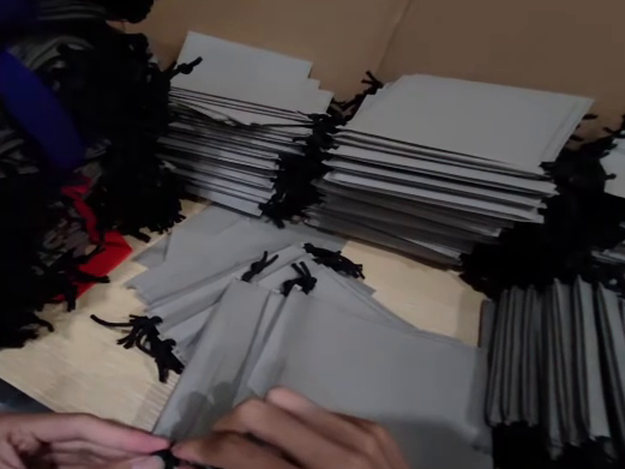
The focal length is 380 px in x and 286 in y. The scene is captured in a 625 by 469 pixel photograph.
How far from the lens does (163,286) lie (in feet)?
1.051

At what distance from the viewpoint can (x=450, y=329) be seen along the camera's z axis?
0.367 meters

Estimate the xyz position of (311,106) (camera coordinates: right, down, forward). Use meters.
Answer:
(-0.007, -0.220, 0.526)

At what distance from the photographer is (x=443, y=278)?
0.427m

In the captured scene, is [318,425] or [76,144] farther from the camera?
[76,144]

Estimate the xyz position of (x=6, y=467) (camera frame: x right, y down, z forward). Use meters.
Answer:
(-0.150, 0.155, 0.147)

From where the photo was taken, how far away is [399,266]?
42.4 cm

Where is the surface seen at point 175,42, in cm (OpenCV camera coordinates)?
(-20.1, -37.2, 55.3)

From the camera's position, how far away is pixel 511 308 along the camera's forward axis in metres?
0.370

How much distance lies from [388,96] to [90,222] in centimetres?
36.2

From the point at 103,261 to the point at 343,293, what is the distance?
228mm

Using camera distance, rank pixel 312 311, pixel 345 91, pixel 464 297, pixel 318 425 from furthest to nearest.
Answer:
pixel 345 91 > pixel 464 297 > pixel 312 311 > pixel 318 425

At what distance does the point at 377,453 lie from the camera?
0.183m

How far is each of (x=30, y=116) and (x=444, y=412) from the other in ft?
1.221

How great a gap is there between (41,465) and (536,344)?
0.355 metres

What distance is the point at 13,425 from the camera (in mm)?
159

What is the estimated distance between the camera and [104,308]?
29.0 centimetres

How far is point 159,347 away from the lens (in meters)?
0.255

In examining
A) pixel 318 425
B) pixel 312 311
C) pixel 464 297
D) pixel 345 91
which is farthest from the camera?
pixel 345 91

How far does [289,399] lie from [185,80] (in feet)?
1.578

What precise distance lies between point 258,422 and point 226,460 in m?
0.026

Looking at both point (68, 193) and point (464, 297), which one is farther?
point (464, 297)
